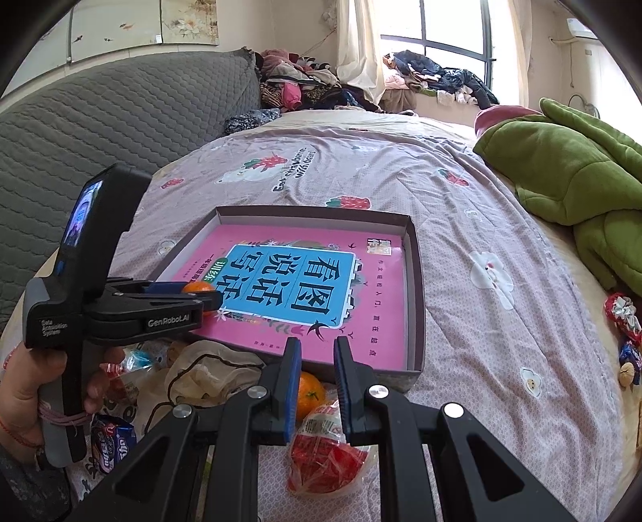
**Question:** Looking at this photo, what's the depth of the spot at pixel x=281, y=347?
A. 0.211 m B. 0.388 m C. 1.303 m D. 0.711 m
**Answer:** A. 0.211 m

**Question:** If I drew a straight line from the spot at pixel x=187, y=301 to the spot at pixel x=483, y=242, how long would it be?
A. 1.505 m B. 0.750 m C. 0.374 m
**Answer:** C. 0.374 m

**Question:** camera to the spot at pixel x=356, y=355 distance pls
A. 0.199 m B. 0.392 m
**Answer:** A. 0.199 m

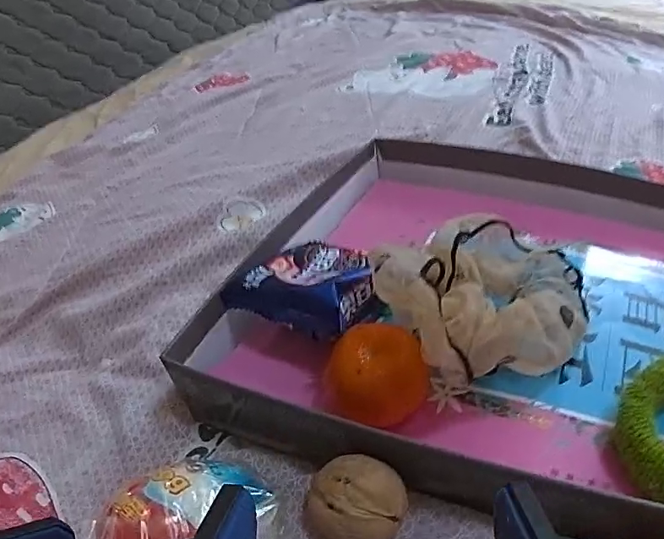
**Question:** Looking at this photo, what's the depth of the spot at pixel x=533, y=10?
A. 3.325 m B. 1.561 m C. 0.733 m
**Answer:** C. 0.733 m

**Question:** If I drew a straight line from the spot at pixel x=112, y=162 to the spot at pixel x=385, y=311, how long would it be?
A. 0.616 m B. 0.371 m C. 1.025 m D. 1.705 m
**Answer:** B. 0.371 m

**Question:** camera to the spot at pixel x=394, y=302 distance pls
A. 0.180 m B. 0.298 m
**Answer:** A. 0.180 m

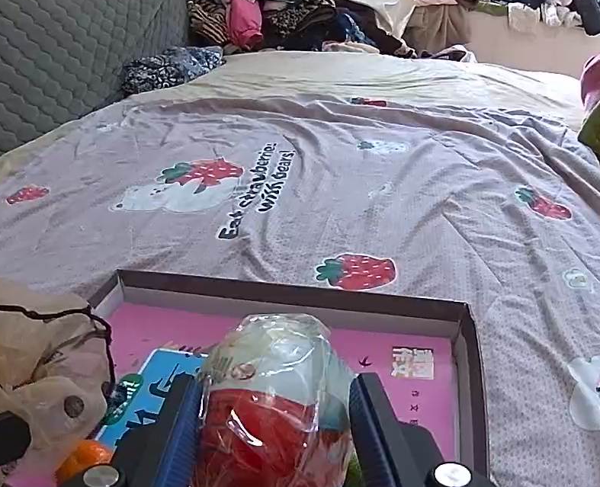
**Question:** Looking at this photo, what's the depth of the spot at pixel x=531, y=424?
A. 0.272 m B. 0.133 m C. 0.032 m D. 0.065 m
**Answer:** A. 0.272 m

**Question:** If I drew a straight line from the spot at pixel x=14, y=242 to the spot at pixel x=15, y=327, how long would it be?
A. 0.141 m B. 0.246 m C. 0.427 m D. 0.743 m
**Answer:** C. 0.427 m

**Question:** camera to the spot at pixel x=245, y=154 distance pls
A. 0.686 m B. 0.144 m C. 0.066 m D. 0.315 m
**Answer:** A. 0.686 m

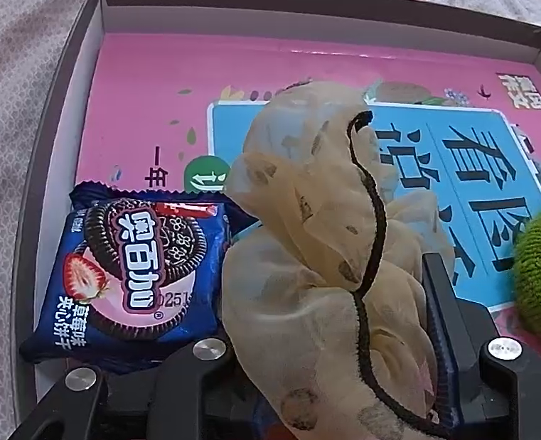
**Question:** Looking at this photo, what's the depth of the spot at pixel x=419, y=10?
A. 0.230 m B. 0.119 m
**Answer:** A. 0.230 m

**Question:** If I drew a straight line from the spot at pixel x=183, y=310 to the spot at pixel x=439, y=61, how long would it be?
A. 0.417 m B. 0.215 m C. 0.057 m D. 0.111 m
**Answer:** B. 0.215 m

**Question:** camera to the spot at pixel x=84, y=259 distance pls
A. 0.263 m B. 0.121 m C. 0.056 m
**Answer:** B. 0.121 m

